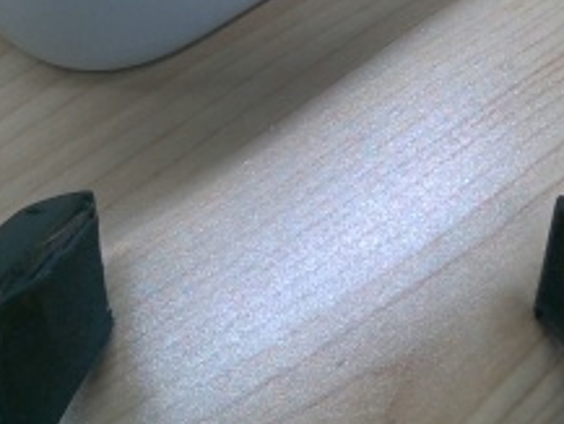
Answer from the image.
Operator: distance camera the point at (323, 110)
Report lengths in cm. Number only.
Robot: 12
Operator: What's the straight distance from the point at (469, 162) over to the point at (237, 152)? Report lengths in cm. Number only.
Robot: 5
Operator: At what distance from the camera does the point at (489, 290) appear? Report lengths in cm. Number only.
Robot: 11
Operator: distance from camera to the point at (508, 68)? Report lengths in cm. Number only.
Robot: 13
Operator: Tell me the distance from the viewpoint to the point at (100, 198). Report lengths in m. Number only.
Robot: 0.11
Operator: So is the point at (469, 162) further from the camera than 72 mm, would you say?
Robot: Yes
